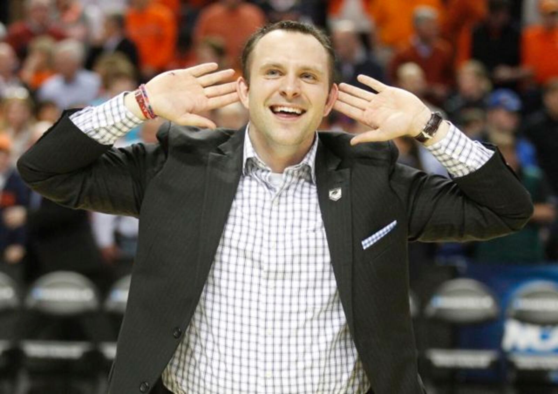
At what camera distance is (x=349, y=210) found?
4109mm

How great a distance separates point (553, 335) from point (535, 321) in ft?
0.68

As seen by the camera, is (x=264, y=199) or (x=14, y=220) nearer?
(x=264, y=199)

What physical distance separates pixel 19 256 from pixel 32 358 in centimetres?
86

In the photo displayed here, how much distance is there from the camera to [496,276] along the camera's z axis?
8961 mm

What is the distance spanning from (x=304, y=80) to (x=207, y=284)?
0.81 m

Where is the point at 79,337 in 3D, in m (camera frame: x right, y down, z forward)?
(-1.48, 1.05, 8.59)

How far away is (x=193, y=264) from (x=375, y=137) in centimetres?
81

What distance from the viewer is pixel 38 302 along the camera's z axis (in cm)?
845

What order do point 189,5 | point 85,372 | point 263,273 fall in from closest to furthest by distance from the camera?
1. point 263,273
2. point 85,372
3. point 189,5

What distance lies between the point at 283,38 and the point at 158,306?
3.47ft

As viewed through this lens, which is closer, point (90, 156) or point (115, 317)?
point (90, 156)

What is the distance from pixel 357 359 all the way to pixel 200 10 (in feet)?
33.3

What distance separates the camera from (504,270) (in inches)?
353

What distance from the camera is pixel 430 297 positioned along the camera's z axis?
8570 mm

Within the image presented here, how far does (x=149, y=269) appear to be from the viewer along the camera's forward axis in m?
4.09

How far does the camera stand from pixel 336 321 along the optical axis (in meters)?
4.08

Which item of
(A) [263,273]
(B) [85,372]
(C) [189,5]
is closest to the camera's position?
(A) [263,273]

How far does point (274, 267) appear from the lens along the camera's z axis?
407 cm

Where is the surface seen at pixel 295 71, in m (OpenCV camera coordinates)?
(0.06, -0.45, 4.13)

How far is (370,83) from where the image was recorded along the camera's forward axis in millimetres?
4258

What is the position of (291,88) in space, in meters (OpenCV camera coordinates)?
(0.05, -0.39, 4.10)

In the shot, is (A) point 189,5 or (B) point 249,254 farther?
(A) point 189,5
